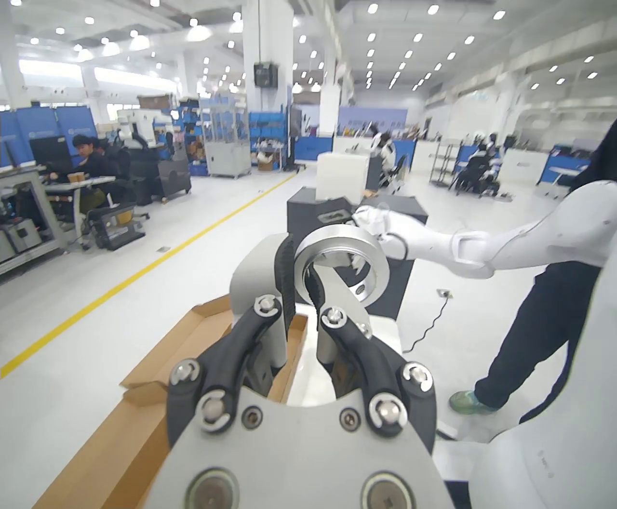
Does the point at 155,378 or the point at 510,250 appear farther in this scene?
the point at 155,378

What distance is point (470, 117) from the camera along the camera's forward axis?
6.218 meters

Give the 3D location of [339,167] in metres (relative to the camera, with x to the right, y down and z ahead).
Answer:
(0.206, -0.472, 1.207)

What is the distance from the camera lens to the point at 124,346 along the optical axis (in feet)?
4.809

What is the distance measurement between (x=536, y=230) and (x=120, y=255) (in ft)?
10.468

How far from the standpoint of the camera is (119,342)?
4.885ft

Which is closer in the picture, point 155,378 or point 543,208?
point 155,378

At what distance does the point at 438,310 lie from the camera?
74.98 inches

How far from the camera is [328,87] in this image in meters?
6.799

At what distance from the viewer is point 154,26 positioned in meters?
5.363

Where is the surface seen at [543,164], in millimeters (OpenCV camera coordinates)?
(6303, -2438, 5488)

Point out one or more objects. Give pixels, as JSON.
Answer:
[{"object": "ring", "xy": [342, 263]}]

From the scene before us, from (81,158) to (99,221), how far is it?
102.1cm

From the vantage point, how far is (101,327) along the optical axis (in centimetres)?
158.8

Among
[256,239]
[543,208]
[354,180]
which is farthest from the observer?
[543,208]

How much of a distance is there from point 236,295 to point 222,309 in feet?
2.484

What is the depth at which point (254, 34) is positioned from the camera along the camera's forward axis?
15.569 feet

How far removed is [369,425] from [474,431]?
157.4cm
